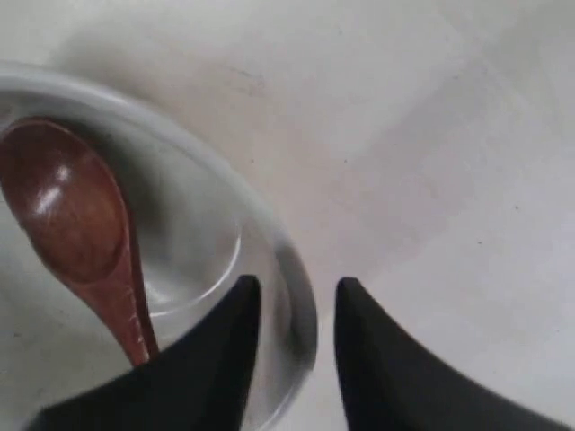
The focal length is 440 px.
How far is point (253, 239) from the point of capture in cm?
14.2

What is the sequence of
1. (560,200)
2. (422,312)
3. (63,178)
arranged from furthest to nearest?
(422,312) → (560,200) → (63,178)

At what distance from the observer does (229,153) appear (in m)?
0.138

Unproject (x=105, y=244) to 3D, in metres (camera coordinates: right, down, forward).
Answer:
(-0.050, 0.013, 0.123)

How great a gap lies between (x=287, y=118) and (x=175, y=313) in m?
0.080

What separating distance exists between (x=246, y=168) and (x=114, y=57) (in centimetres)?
5.0

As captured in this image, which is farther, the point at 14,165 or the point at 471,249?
the point at 471,249

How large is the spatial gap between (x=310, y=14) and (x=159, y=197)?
6.9 cm

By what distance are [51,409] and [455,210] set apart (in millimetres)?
127

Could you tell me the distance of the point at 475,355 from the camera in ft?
0.589

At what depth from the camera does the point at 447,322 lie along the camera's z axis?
17.2 cm

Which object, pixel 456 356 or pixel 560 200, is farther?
pixel 456 356

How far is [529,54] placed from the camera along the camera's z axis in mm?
123

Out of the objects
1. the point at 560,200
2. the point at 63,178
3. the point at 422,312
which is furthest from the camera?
the point at 422,312

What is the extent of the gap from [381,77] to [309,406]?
0.149m

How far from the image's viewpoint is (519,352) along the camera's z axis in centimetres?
17.8

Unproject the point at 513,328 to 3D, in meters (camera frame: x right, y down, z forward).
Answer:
(0.087, 0.050, 0.172)

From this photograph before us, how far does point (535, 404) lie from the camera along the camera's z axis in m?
0.193

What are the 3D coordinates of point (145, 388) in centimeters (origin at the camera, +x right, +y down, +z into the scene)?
(-2.0, 2.7, 6.4)

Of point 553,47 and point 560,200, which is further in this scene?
point 560,200

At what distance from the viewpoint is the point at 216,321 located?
89 mm

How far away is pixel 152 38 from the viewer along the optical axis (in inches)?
4.91
